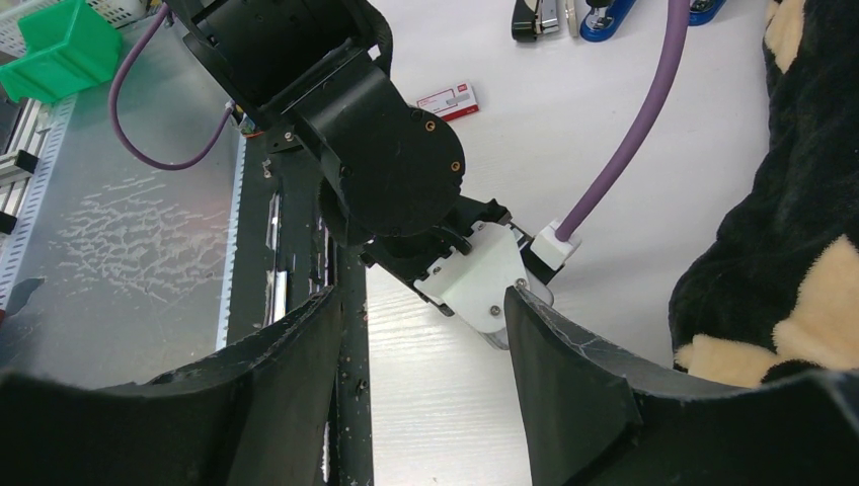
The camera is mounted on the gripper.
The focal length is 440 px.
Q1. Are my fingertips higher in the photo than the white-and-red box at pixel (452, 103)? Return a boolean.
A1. False.

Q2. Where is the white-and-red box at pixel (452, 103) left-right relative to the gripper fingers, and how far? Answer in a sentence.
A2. The lateral move that lines the hand up with the white-and-red box is 2.8 centimetres to the right.

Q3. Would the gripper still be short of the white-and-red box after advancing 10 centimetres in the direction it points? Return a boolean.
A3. true

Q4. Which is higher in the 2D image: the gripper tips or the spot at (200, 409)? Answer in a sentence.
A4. In the 2D image, the gripper tips appear higher than the spot at (200, 409).

